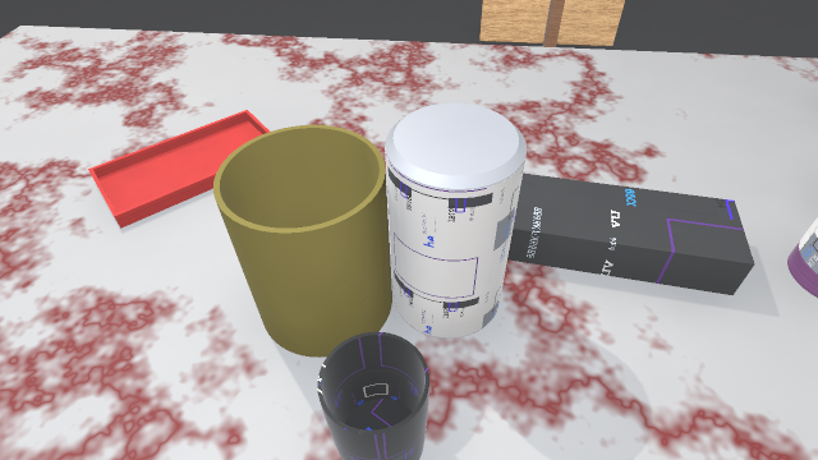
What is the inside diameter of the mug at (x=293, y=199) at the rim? 77 mm
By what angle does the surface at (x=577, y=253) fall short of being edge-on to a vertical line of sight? 0°
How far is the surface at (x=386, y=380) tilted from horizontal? 88°
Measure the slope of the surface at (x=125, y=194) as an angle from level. 0°
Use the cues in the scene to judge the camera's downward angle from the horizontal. 45°
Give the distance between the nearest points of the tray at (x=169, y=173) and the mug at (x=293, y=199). 91 mm
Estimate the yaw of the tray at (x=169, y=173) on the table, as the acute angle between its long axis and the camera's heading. 53°
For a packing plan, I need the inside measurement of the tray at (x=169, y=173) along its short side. 64 mm
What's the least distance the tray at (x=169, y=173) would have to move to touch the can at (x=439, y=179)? 162 mm
